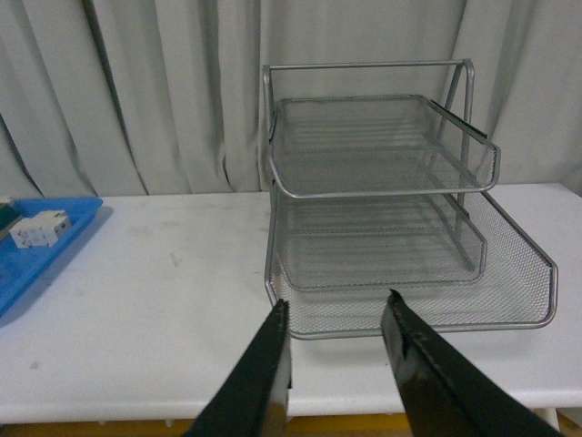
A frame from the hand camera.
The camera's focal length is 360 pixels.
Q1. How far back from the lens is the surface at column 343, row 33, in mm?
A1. 631

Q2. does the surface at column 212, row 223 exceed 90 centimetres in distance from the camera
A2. No

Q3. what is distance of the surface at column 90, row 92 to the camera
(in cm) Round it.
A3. 63

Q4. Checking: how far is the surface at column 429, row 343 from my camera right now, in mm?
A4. 78

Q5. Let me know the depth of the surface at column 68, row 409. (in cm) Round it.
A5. 36

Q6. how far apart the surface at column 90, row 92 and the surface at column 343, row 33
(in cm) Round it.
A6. 46

